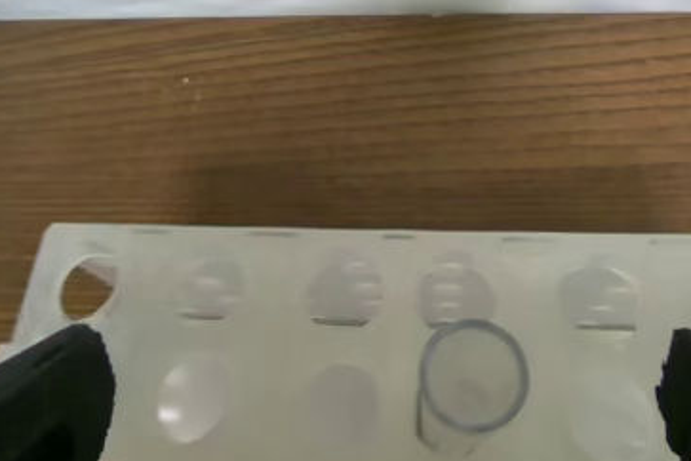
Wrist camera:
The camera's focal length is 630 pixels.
If this photo were printed across a two-page spread, which page would the upright tube be on, left or right? -> right
If a marble started at the upright tube and rolled straight toward the left edge of the photo, would it cross the photo's centre line? -> yes
